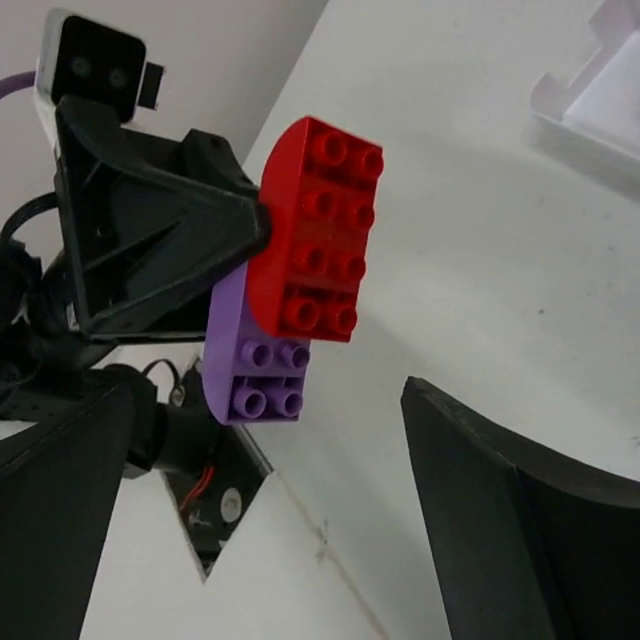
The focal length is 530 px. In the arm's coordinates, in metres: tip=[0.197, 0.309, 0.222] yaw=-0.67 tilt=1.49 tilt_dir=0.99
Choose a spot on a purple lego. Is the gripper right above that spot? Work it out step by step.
Purple lego: at (254, 372)
Spot straight below the gripper: (577, 503)
Offset right in the image ~ -0.015 m
Offset up in the image ~ 0.015 m
Image right, in the arm's axes = (cos(yaw), sin(yaw)) = (cos(-0.67), sin(-0.67)) = (0.784, -0.621)
Image up, in the arm's axes = (-sin(yaw), cos(yaw)) = (0.621, 0.784)
Move = offset right * image right + offset up * image up = -0.015 * (0.784, -0.621) + 0.015 * (0.621, 0.784) = (-0.002, 0.021) m
Goal = tip + move = (0.197, 0.309) + (-0.002, 0.021) = (0.195, 0.330) m
Length of the move = sqrt((-0.002)**2 + 0.021**2) = 0.021 m
Lined up (within 0.02 m)? 0.021 >= 0.02, so no
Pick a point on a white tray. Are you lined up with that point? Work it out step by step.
White tray: at (604, 110)
Spot straight below the gripper: (577, 503)
Offset right in the image ~ 0.088 m
Offset up in the image ~ 0.208 m
Image right, in the arm's axes = (cos(yaw), sin(yaw)) = (cos(-0.67), sin(-0.67)) = (0.784, -0.621)
Image up, in the arm's axes = (-sin(yaw), cos(yaw)) = (0.621, 0.784)
Move = offset right * image right + offset up * image up = 0.088 * (0.784, -0.621) + 0.208 * (0.621, 0.784) = (0.198, 0.108) m
Goal = tip + move = (0.197, 0.309) + (0.198, 0.108) = (0.395, 0.417) m
Length of the move = sqrt(0.198**2 + 0.108**2) = 0.226 m
Lined up (within 0.02 m)? 0.226 >= 0.02, so no
